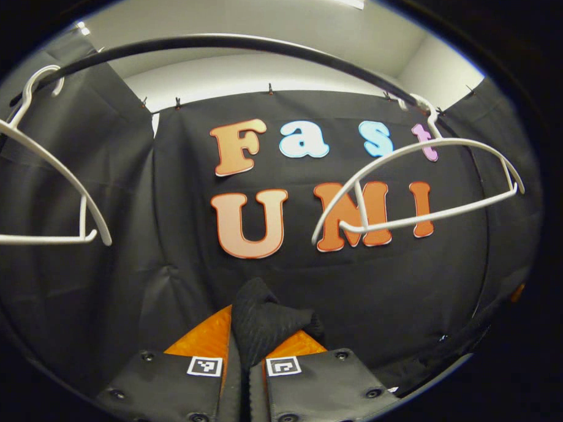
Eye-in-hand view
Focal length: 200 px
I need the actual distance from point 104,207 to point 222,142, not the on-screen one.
63.9 centimetres
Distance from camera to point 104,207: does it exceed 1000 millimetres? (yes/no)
no
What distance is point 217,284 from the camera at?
79.0 centimetres
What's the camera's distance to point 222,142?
87.9 centimetres
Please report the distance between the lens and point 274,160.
86.1 centimetres
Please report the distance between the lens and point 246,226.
80.8 centimetres
